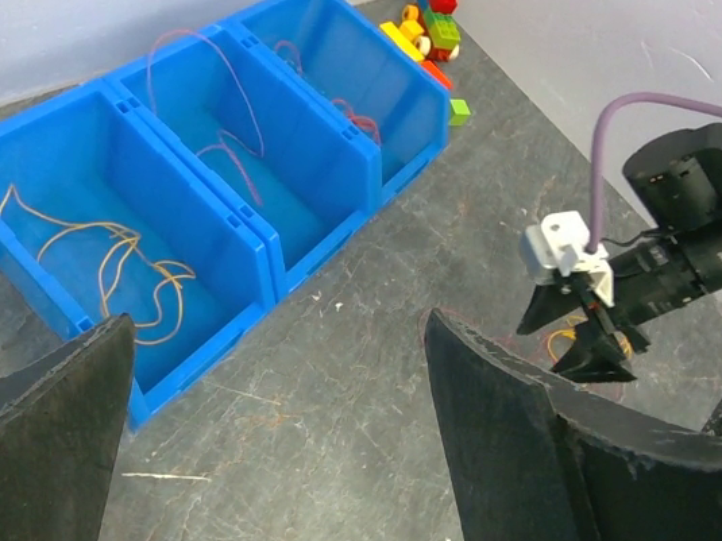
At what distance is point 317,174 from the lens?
0.60 meters

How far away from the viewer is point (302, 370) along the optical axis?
0.55m

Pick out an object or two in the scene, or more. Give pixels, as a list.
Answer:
- orange cable [111,257]

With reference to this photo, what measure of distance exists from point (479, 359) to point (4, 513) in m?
0.08

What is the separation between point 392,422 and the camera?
56.0 centimetres

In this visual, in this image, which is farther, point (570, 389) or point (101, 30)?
point (101, 30)

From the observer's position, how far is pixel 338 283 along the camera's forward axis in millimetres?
606

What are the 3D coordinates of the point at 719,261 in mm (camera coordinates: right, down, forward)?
(259, -8, 458)

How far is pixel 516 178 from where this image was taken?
802mm

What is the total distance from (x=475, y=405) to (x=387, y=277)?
522 mm

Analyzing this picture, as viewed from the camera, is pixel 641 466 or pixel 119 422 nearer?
pixel 641 466

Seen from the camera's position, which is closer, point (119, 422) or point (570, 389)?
point (570, 389)

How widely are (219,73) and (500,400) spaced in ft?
1.83

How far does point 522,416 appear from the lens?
0.308 feet

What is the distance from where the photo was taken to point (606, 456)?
2.83 inches

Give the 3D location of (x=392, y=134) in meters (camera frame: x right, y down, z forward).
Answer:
(0.035, -0.165, 0.709)

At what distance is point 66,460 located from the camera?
0.319 ft

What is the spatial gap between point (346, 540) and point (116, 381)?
0.42 meters
